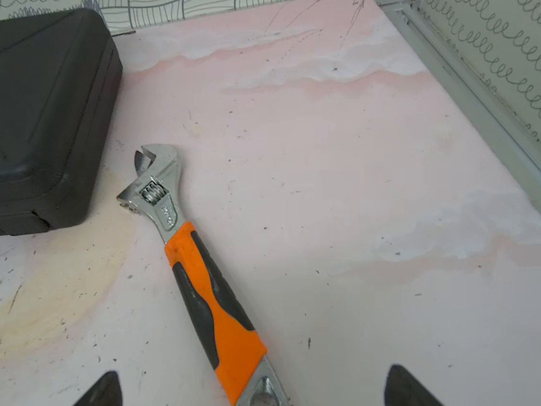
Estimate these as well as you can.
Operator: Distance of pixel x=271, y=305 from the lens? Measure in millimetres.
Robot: 190
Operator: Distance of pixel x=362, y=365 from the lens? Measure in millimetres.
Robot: 172
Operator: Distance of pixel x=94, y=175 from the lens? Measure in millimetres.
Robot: 233
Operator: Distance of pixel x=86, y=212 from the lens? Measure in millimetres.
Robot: 229
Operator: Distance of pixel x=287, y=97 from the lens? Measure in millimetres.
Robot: 294
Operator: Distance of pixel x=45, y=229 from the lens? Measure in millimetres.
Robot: 209
